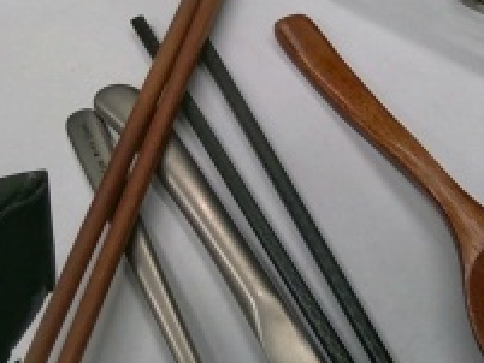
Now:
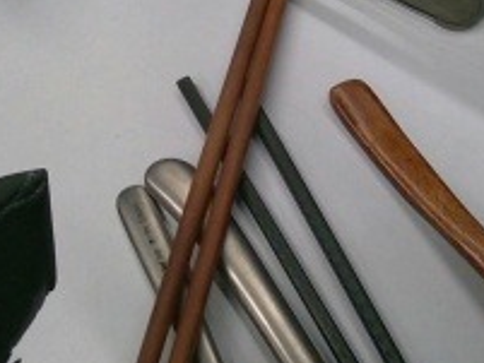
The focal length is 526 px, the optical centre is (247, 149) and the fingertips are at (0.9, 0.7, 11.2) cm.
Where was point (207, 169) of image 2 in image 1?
[152, 89]
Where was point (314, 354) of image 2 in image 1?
[243, 245]
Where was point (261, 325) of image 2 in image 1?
[193, 220]
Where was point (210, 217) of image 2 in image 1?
[151, 129]
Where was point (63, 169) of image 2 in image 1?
[18, 98]
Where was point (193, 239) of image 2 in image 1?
[134, 148]
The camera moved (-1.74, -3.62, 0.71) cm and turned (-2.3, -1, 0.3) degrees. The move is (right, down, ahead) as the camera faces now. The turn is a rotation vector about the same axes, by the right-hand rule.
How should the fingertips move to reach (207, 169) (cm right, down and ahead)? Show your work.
Same point in image 1: (152, 89)
Lens distortion: small
Without the rotation = (152, 89) rotated by (2.3, 1, -0.3) degrees = (161, 68)
Parallax in y = 68 - 169 = -101 px
Pixels from centre = 68 - 149 = -81 px
Depth = (focal length · move down - pixels from centre · move ahead) / parallax = (526 · (-3.62) - (-81) · 0.71) / (-101) = (-1904.12 - (-57.51)) / (-101) = -1846.61 / (-101) = 18.3 cm
Right of the camera = (x - centre x) · depth / focal length = (207 - 247) · 18.3 / 526 = -1.4 cm
Down from the camera = (y - centre y) · depth / focal length = (169 - 149) · 18.3 / 526 = 0.7 cm
From the fingertips = (right, down, depth) - fingertips = (-1.4, 0.7, 18.3) - (0.9, 0.7, 11.2) = (-2.3, 0.0, 7.1) cm
Would the fingertips close on that exact spot? no
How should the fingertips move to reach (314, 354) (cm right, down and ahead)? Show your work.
Same point in image 1: (243, 245)
Lens distortion: small
Without the rotation = (243, 245) rotated by (2.3, 1, -0.3) degrees = (253, 223)
Parallax in y = 223 - 354 = -131 px
Pixels from centre = 223 - 149 = 74 px
Depth = (focal length · move down - pixels from centre · move ahead) / parallax = (526 · (-3.62) - 74 · 0.71) / (-131) = (-1904.12 - 52.54) / (-131) = -1956.66 / (-131) = 14.9 cm
Right of the camera = (x - centre x) · depth / focal length = (314 - 247) · 14.9 / 526 = 1.9 cm
Down from the camera = (y - centre y) · depth / focal length = (354 - 149) · 14.9 / 526 = 5.8 cm
From the fingertips = (right, down, depth) - fingertips = (1.9, 5.8, 14.9) - (0.9, 0.7, 11.2) = (1.0, 5.1, 3.7) cm
Would the fingertips close on that exact spot? no
